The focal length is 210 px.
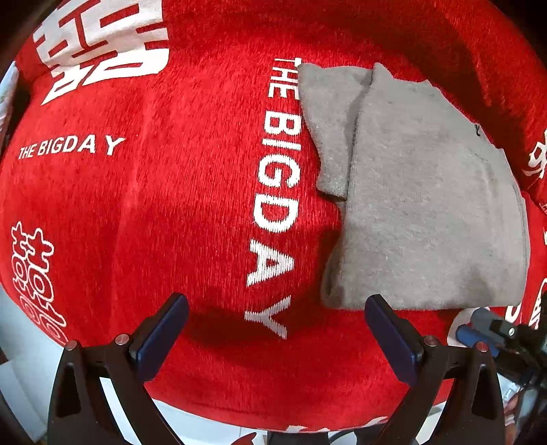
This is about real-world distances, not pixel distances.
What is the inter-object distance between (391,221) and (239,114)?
155mm

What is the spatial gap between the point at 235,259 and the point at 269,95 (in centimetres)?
15.2

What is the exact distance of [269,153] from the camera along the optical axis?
0.524 feet

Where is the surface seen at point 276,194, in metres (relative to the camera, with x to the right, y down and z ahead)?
(0.002, -0.029, 0.155)

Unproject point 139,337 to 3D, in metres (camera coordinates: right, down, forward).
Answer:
(-0.053, 0.041, 0.064)

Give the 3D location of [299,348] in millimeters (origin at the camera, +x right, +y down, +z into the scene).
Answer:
(20, 89, 147)

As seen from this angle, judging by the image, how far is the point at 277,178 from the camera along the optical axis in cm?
15.7

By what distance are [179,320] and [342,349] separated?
12.6cm

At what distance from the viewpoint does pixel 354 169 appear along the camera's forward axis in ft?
0.470

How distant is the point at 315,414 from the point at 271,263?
15.6 cm

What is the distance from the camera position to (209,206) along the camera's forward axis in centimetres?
15.6

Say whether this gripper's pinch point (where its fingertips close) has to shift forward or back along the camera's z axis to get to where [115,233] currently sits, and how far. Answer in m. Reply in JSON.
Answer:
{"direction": "forward", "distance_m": 0.032}

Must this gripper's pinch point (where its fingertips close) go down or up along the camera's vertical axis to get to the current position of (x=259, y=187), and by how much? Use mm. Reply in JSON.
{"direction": "up", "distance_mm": 69}

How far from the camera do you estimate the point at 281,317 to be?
14.9 centimetres

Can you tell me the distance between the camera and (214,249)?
152 mm

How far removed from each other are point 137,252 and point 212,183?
91 mm

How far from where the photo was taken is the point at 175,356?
14.7cm

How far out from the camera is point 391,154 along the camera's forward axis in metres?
0.147

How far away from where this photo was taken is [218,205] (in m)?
0.155

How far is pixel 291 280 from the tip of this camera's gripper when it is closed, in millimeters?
24

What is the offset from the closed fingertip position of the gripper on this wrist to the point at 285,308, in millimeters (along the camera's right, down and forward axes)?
(9, 20, 19)

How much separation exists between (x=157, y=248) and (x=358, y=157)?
0.574 ft
